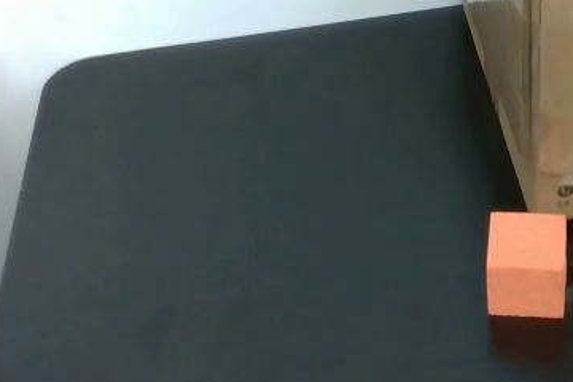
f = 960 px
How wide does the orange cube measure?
A gripper closing on the orange cube needs an opening of about 3.6 centimetres.

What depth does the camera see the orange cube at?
By my estimate, the orange cube is 45.5 centimetres from the camera.

